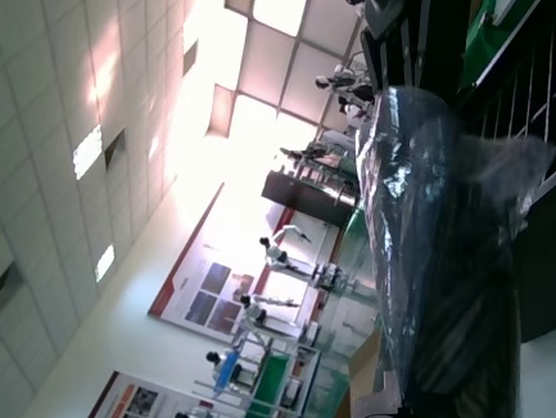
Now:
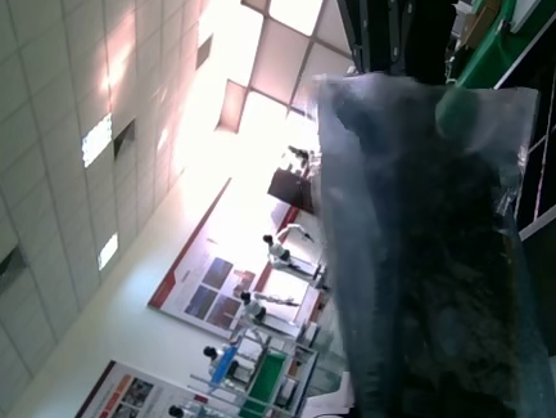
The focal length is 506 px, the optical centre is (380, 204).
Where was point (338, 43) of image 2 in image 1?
[325, 42]
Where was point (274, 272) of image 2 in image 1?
[272, 273]
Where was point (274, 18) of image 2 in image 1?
[258, 21]
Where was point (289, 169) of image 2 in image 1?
[282, 170]
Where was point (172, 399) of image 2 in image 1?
[178, 406]
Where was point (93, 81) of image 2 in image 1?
[80, 93]
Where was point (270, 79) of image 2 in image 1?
[257, 81]
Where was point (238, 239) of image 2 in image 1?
[235, 244]
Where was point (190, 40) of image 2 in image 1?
[175, 47]
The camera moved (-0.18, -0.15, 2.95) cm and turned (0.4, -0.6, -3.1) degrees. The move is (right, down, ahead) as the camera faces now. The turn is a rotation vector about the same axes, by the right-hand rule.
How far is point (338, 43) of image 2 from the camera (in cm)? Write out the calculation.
In image 1: (325, 42)
Lens distortion: small
Without the rotation = (325, 42) rotated by (-0.4, 0.6, 3.1) degrees = (339, 43)
Shift in x = 339 − 338 = 1 px, too small to triangulate
Depth by eye ≈ 796.9 cm
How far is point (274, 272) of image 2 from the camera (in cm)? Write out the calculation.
In image 1: (272, 273)
Lens distortion: small
Without the rotation = (272, 273) rotated by (-0.4, 0.6, 3.1) degrees = (274, 271)
Shift in y = 271 − 272 = -1 px, too small to triangulate
Depth by eye ≈ 810.6 cm
